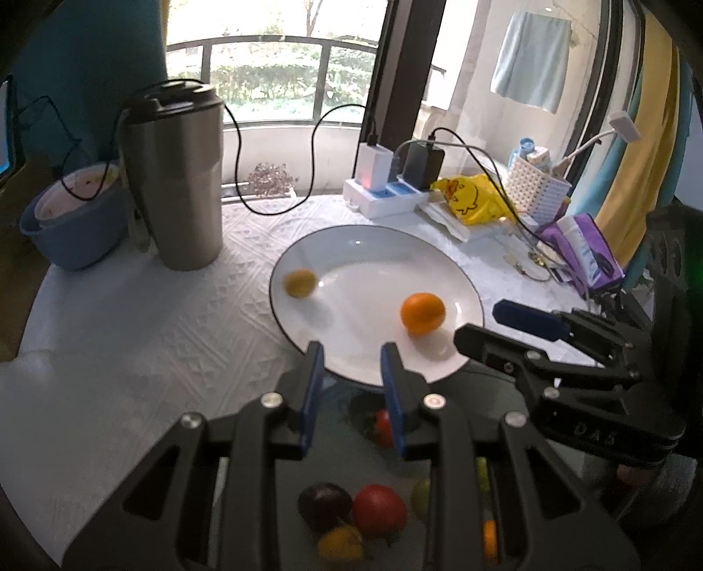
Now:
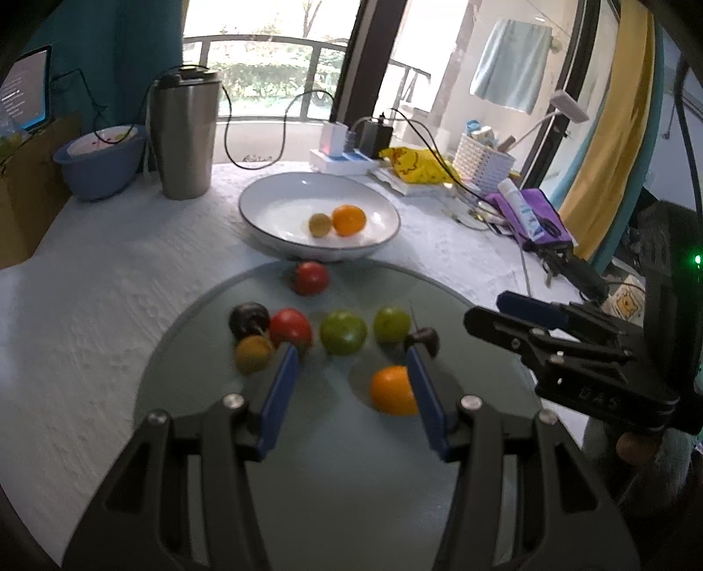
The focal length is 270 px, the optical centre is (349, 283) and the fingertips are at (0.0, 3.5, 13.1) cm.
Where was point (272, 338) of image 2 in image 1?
[360, 528]
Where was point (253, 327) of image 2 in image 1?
[334, 519]
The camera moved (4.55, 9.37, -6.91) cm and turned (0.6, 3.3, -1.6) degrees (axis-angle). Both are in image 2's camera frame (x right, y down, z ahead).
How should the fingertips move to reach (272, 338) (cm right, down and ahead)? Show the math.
In image 1: (360, 528)
Lens distortion: too large to triangulate
Depth by eye ≈ 16.2 cm
Right of the camera ≈ -4.8 cm
Down from the camera ≈ 3.4 cm
From the fingertips = (right, down, depth) - fingertips = (-4.8, 3.4, 16.2) - (0.0, 3.5, 13.1) = (-4.8, -0.1, 3.1) cm
Is that point where the fingertips would close? no
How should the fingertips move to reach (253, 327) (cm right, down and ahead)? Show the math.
In image 1: (334, 519)
Lens distortion: too large to triangulate
Depth by eye ≈ 16.4 cm
Right of the camera ≈ -6.2 cm
Down from the camera ≈ 2.8 cm
From the fingertips = (right, down, depth) - fingertips = (-6.2, 2.8, 16.4) - (0.0, 3.5, 13.1) = (-6.2, -0.7, 3.3) cm
Is that point where the fingertips would close? no
